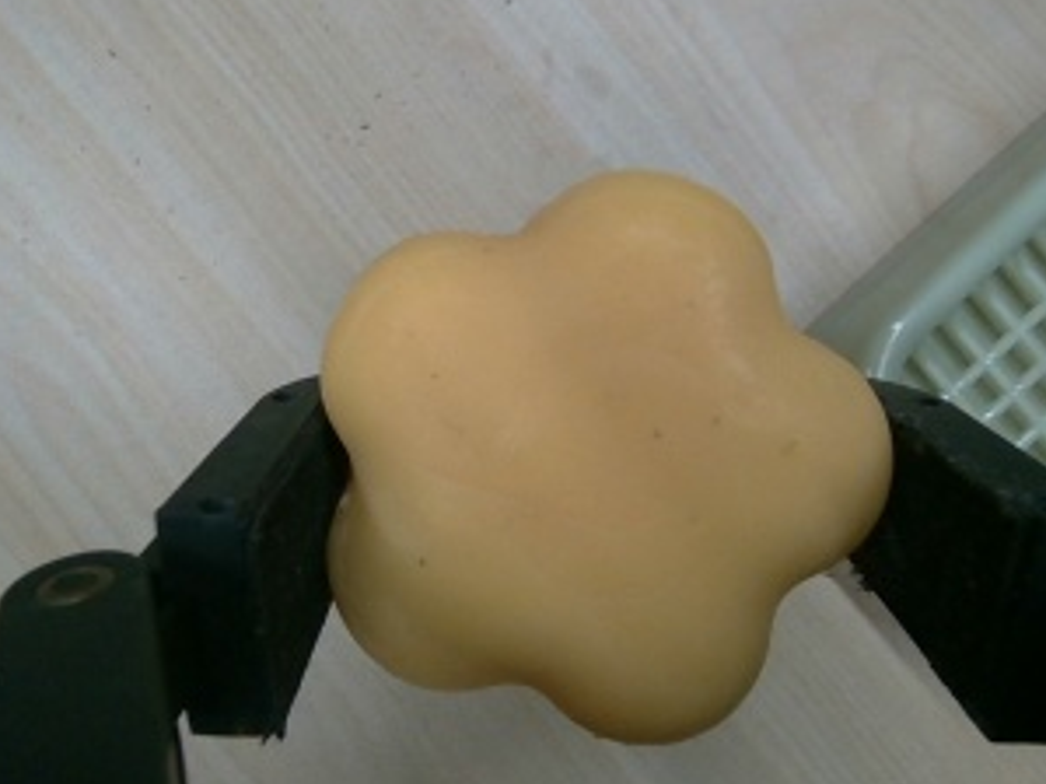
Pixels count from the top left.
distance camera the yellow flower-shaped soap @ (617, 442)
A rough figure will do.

Approx. 7 cm.

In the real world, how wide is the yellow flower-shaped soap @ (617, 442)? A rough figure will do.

Approx. 6 cm.

